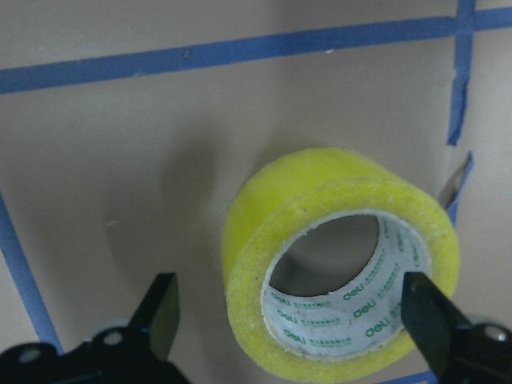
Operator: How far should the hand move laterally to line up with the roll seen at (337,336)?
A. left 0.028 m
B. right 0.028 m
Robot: B.
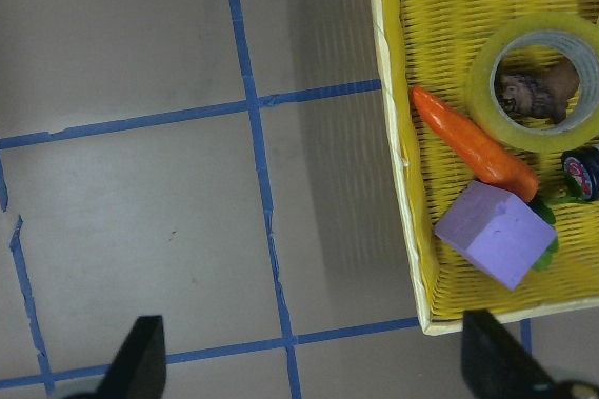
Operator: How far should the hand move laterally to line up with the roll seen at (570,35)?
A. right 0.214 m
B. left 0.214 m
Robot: A.
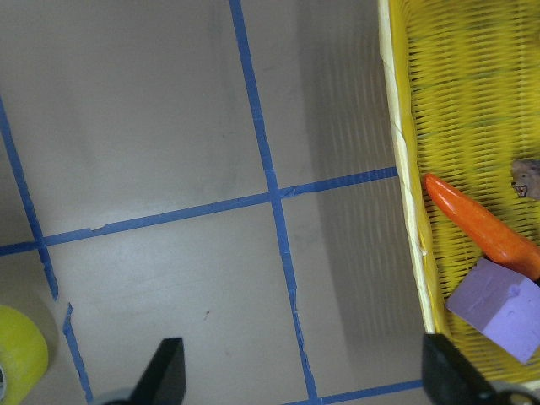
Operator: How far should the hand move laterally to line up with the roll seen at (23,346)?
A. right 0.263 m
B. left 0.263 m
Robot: B.
